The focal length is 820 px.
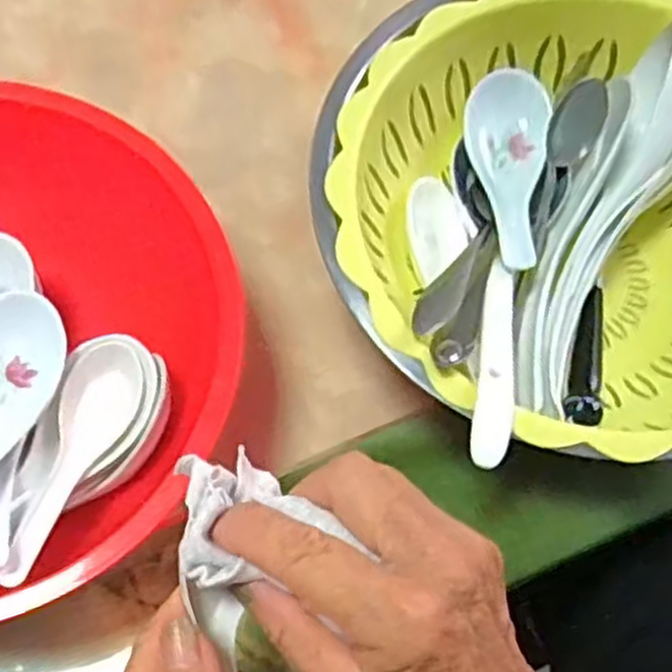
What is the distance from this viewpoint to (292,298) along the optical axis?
1.457ft

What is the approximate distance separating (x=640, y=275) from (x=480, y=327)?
0.440 ft

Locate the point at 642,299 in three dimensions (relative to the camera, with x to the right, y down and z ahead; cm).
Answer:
(16.0, -1.3, 45.4)

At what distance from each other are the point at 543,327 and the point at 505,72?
0.142 metres

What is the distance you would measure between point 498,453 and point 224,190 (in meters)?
0.232

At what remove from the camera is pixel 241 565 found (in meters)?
0.255

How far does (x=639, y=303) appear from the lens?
0.453 m

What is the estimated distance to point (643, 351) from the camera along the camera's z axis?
439 mm

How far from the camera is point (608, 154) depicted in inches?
17.19

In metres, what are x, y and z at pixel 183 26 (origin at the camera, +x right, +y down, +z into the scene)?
(-0.092, -0.174, 0.532)

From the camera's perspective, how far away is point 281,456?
1.337 feet

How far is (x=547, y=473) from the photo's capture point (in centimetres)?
40.7

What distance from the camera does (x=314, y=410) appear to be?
420 millimetres

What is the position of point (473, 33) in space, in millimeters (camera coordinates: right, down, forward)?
(67, -143, 457)

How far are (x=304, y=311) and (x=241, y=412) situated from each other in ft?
0.207

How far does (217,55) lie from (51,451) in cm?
27.8

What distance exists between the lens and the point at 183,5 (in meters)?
0.539

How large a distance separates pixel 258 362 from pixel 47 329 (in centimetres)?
11.4
